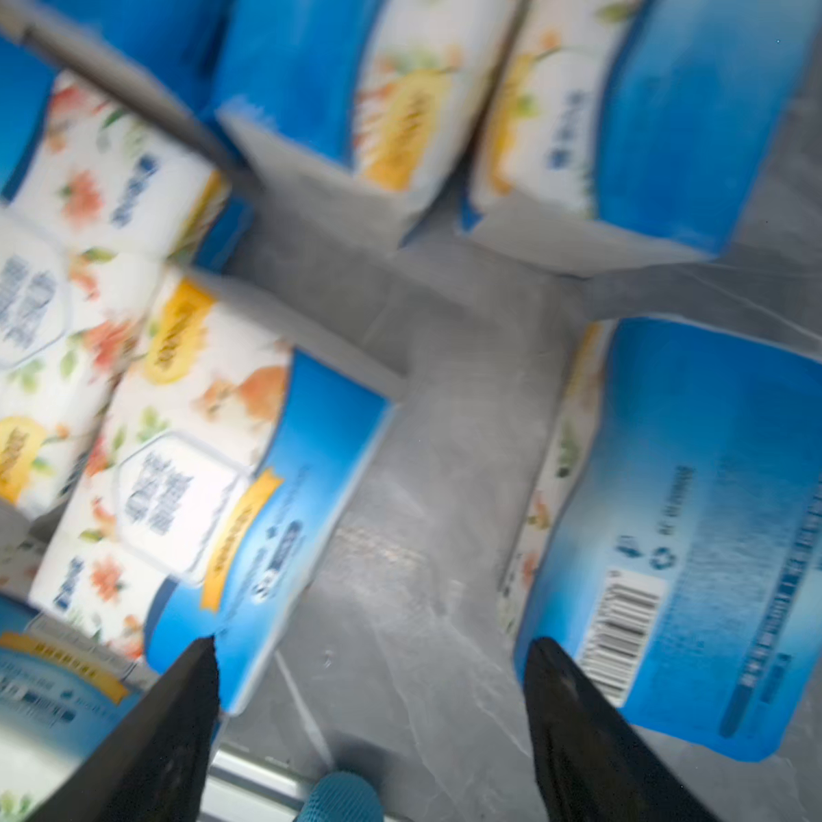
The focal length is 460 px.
(1) What's the range from the camera to the barcode-up pack near (x=726, y=532)?
a. 5.9 in b. 12.3 in c. 2.8 in
Solution: a
(2) Where's the barcode-up pack near (x=726, y=532) relative to the claw, left or right?
a. left b. right
Solution: b
